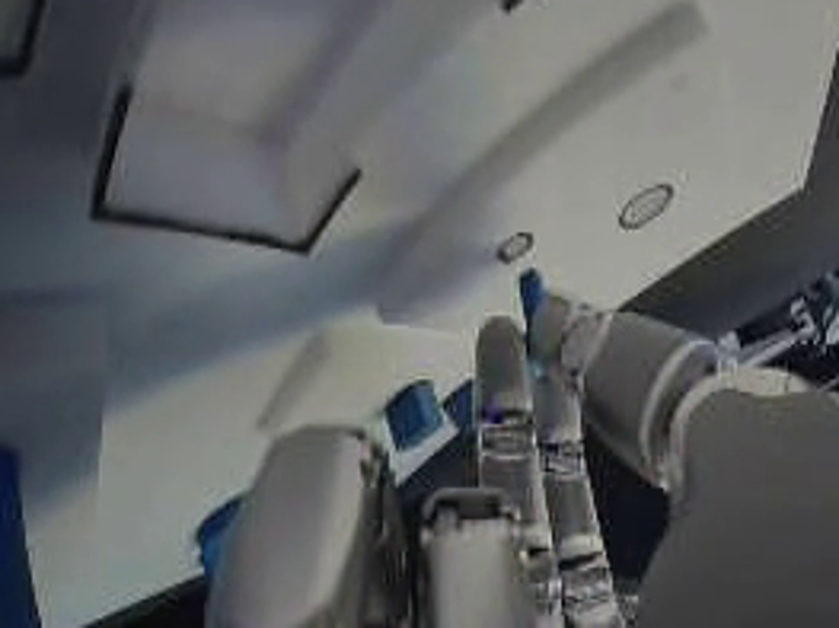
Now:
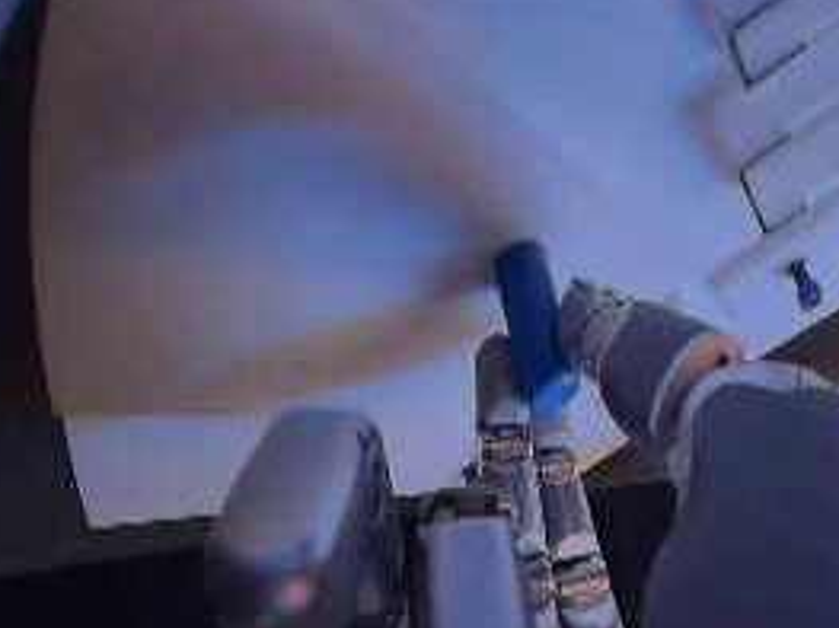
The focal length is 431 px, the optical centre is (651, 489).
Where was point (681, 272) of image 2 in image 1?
[302, 307]
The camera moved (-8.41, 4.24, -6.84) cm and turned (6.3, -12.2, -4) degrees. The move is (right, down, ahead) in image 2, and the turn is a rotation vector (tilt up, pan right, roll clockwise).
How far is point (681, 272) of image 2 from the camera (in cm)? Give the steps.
In image 1: (302, 307)
Lens distortion: too large to triangulate
Depth by eye: about 18.1 cm
